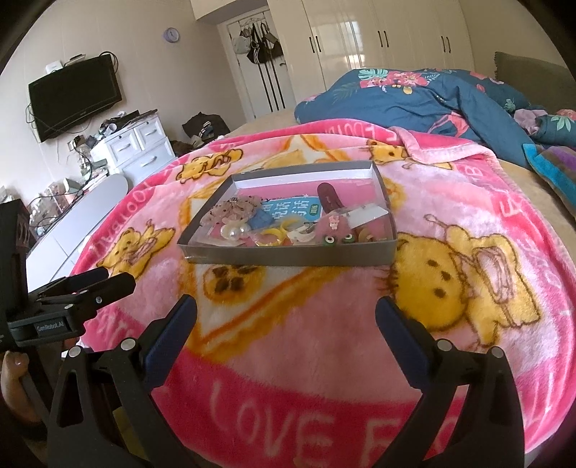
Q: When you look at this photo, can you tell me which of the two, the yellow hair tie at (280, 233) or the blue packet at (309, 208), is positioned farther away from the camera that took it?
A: blue packet
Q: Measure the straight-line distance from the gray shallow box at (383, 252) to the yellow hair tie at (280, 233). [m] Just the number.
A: 0.139
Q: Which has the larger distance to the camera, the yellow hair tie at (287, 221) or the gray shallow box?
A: yellow hair tie
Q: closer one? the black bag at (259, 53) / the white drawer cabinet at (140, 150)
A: white drawer cabinet
